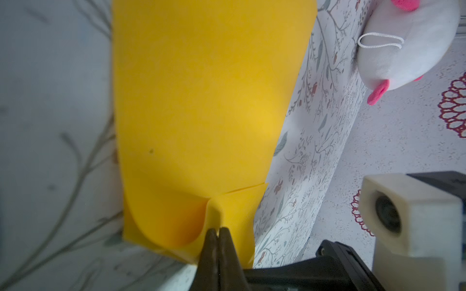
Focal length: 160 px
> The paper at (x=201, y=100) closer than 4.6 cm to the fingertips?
No
